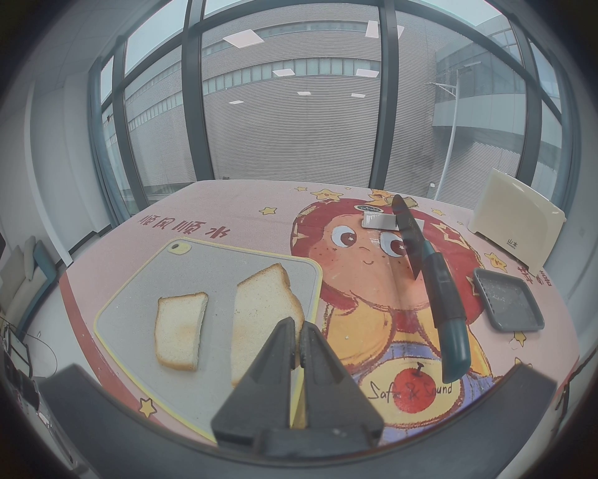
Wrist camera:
Query: From this vantage point, how far off is pixel (263, 364) in centimetres?
Result: Approximately 5.6 cm.
Query: From this vantage point, how far off is pixel (306, 337) in centimetres?
Result: Approximately 7.4 cm.
Query: From this vantage point, how far off is the teal handle at (430, 275) in centimetres?
Result: Approximately 11.5 cm.
Query: From this vantage point, how far off is pixel (282, 94) in centimetres?
Result: Approximately 91.1 cm.
Query: From this vantage point, how far off is pixel (440, 279) in centimetres?
Result: Approximately 10.5 cm.
Query: From this vantage point, how far off is pixel (226, 120) in centimetres?
Result: Approximately 109.1 cm.
Query: How far do you reckon the teal handle at (430, 275) is from pixel (263, 364) in centimetres?
Result: ~14.3 cm
